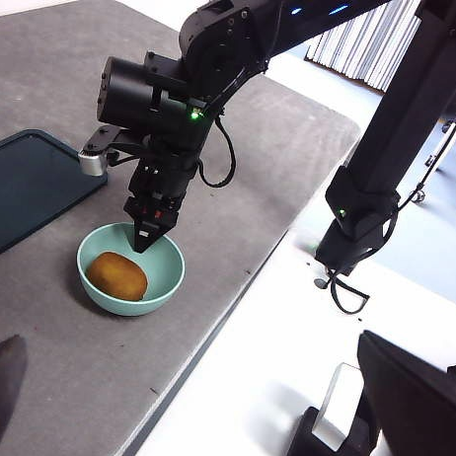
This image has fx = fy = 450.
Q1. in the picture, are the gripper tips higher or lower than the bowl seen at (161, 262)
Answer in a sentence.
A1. The gripper tips are lower in the picture.

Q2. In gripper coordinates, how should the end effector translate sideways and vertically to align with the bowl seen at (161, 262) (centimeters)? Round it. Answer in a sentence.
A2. The gripper should go 4 cm to the left and 15 cm down.

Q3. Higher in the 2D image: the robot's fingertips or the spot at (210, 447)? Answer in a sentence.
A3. In the 2D image, the robot's fingertips appear higher than the spot at (210, 447).

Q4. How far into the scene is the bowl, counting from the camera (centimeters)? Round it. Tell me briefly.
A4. 54 cm.

